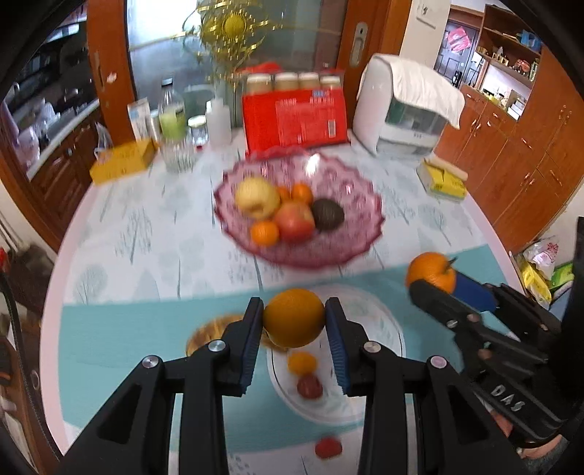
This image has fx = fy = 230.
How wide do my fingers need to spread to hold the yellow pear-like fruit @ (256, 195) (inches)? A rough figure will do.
Looks like 3 inches.
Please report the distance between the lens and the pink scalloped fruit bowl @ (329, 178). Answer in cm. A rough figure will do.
Approximately 43 centimetres.
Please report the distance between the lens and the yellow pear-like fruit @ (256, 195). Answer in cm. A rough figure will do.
32 centimetres or so.
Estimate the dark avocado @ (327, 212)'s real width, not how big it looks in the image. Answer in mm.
51 millimetres wide.
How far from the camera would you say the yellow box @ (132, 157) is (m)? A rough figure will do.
Approximately 0.43 metres.
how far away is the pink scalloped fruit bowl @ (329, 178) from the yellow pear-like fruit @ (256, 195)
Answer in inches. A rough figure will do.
Roughly 7 inches in a straight line.
